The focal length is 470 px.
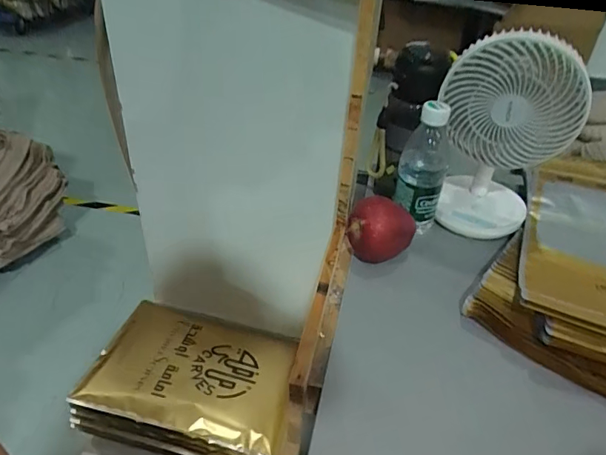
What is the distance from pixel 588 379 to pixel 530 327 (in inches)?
2.68

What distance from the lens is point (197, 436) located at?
706 millimetres

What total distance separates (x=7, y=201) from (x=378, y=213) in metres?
1.181

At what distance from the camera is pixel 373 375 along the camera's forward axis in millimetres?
470

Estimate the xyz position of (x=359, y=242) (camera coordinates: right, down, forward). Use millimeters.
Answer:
(70, 19, 579)

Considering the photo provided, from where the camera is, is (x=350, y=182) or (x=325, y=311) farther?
(x=350, y=182)

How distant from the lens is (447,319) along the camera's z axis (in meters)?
0.527

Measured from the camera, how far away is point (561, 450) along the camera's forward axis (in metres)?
0.420

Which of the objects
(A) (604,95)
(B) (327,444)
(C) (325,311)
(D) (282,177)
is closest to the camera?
(B) (327,444)

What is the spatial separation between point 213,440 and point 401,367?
365 mm

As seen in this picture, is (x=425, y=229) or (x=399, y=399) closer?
(x=399, y=399)

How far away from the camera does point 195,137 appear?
0.649 m

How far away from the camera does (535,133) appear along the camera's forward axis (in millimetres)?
545

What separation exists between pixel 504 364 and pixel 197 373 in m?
0.486

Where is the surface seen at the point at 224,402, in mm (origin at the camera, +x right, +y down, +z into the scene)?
(-124, 274, 742)

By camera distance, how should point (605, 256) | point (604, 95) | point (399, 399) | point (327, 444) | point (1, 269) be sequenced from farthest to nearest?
point (1, 269), point (604, 95), point (605, 256), point (399, 399), point (327, 444)

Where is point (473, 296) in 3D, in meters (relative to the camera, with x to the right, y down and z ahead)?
(0.186, 0.076, 0.516)

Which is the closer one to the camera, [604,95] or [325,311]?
[325,311]

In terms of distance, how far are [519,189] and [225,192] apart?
490mm

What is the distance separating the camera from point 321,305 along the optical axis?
537 millimetres

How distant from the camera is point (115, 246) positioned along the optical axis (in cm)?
154.7

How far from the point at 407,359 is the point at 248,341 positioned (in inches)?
16.43

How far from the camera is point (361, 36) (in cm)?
49.7
